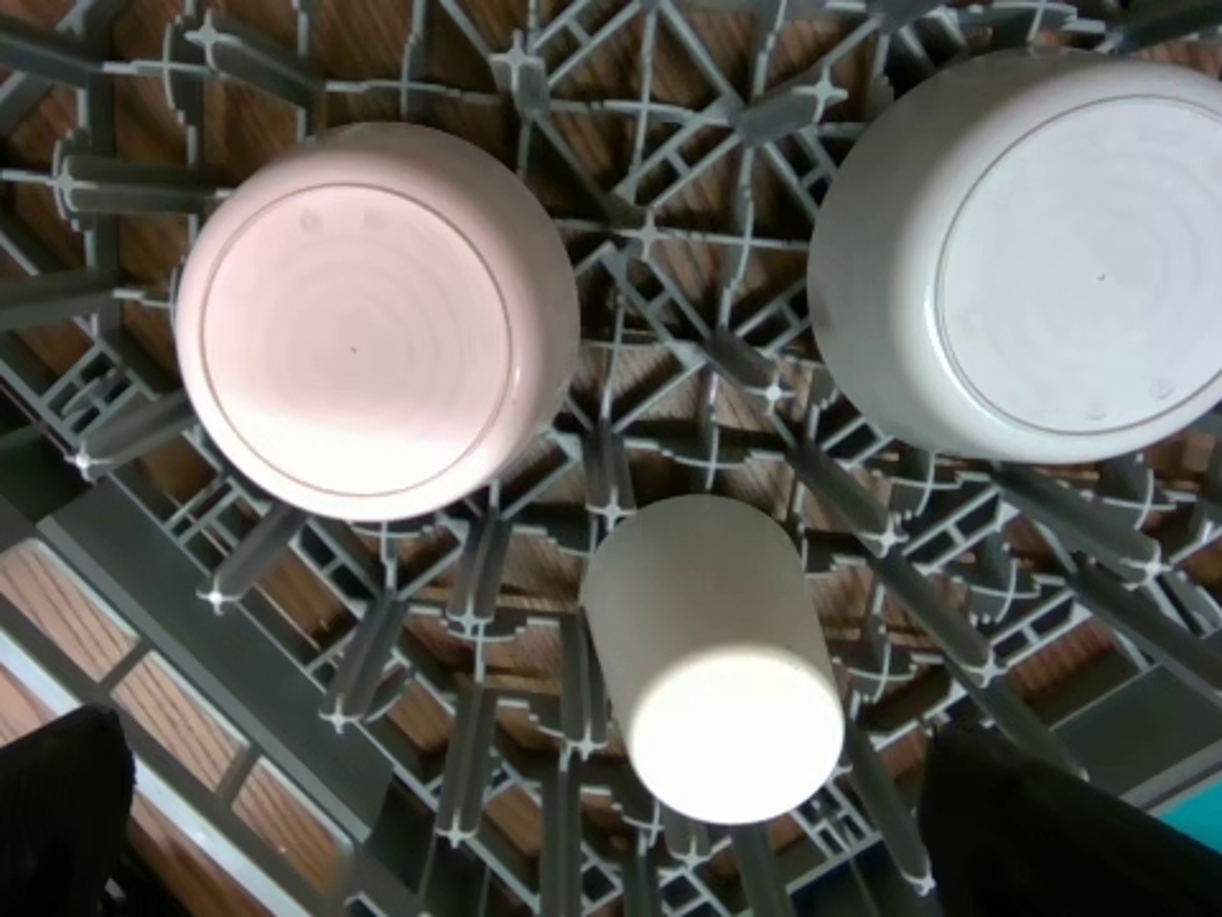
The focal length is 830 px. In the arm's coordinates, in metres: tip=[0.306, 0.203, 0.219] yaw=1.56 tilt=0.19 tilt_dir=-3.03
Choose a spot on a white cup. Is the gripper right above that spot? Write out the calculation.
White cup: at (706, 627)
Where the gripper would land: (537, 453)
Error right in the image ≈ 0.044 m
Error up in the image ≈ -0.042 m
Image right, in the arm's axes = (cos(yaw), sin(yaw)) = (cos(1.56), sin(1.56)) = (0.011, 1.000)
Image up, in the arm's axes = (-sin(yaw), cos(yaw)) = (-1.000, 0.011)
Move = error right × image right + error up × image up = 0.044 × (0.011, 1.000) + (-0.042) × (-1.000, 0.011) = (0.042, 0.044) m
Goal = tip + move = (0.306, 0.203) + (0.042, 0.044) = (0.348, 0.247) m
Distance to move = √(0.042² + 0.044²) = 0.061 m
Lined up (within 0.02 m)? 0.061 ≥ 0.02, so no
